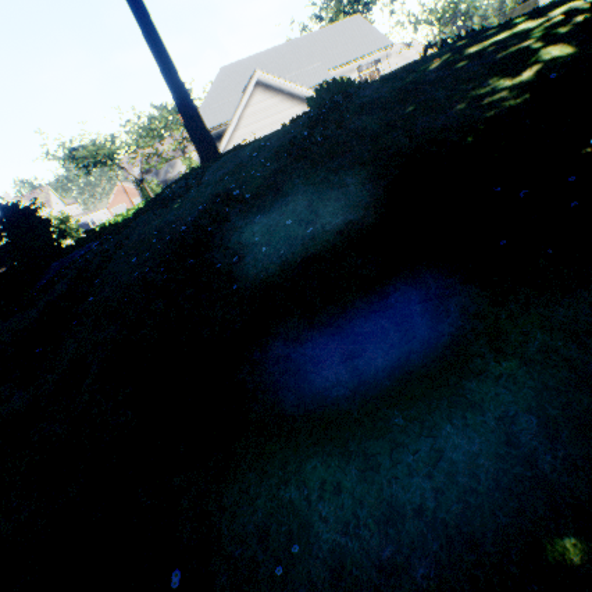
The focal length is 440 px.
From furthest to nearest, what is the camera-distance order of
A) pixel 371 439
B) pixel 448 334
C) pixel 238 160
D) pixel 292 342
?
pixel 238 160
pixel 292 342
pixel 448 334
pixel 371 439

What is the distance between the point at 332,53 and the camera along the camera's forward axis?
41.8 meters

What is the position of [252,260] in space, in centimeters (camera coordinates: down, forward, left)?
(-47, 577, 55)

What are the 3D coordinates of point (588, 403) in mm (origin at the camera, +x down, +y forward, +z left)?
(654, 2627, -1790)

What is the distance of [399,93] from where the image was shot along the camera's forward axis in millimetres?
7272

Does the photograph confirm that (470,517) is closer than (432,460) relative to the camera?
Yes

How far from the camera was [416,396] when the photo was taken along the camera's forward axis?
312cm

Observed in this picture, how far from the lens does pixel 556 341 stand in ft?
9.83

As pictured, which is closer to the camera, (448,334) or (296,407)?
(448,334)

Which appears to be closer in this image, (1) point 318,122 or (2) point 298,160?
(2) point 298,160

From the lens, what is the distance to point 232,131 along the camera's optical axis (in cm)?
3114

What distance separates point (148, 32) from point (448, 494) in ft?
52.0

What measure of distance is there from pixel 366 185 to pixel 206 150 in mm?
11281

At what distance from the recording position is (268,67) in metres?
42.3

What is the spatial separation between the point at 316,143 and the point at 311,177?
1308 millimetres

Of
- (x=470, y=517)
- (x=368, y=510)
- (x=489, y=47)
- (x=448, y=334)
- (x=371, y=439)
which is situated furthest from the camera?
(x=489, y=47)

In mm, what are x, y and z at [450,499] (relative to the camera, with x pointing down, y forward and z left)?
(1191, 2616, -918)

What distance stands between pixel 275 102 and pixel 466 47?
26.2 m

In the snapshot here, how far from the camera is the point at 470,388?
303cm

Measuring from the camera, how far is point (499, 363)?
3029 millimetres

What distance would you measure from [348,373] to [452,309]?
1005 millimetres

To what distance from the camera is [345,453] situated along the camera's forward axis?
3.05m

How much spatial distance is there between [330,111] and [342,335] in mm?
6214
